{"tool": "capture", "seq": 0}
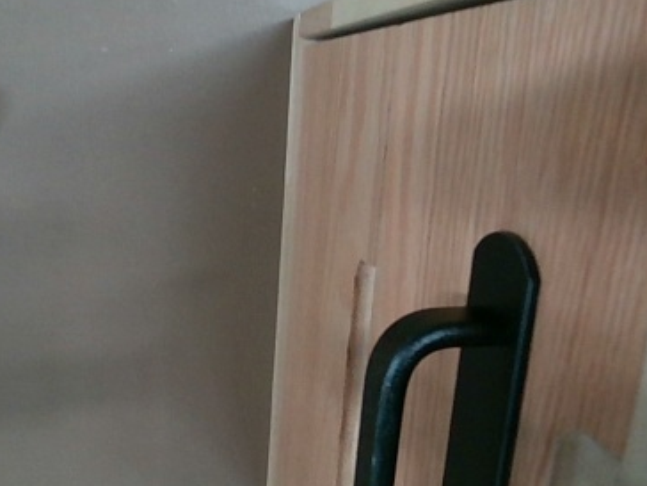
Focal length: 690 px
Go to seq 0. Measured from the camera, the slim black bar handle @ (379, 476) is 19.0cm away.
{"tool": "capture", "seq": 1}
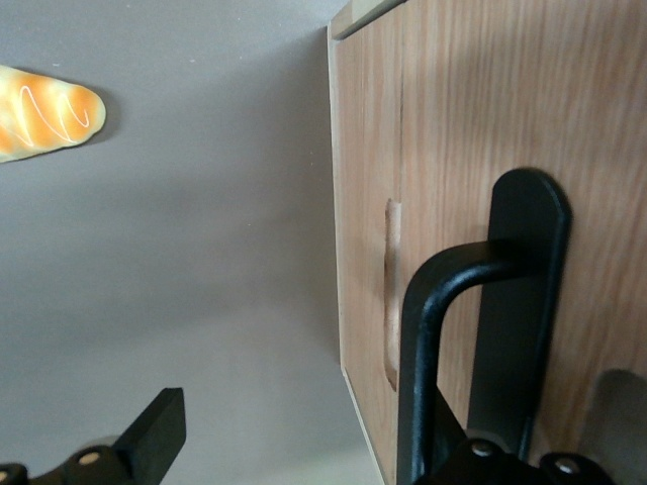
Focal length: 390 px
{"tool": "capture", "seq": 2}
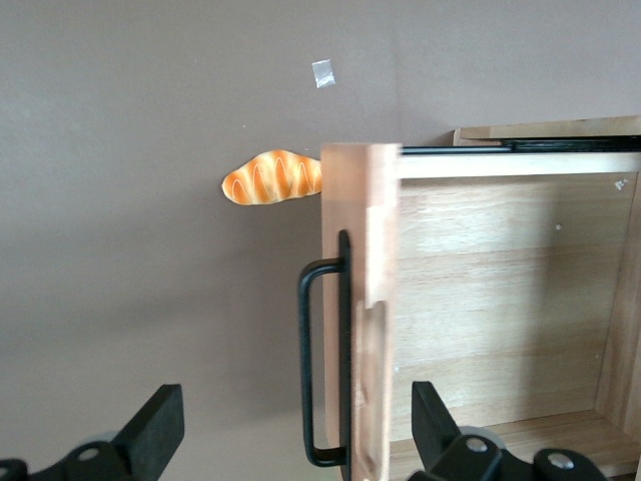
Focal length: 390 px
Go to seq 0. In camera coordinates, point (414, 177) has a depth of 24.4cm.
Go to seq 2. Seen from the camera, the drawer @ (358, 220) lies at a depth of 23.3cm.
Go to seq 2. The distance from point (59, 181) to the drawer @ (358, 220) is 40.8cm.
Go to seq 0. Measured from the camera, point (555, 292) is 16.5cm away.
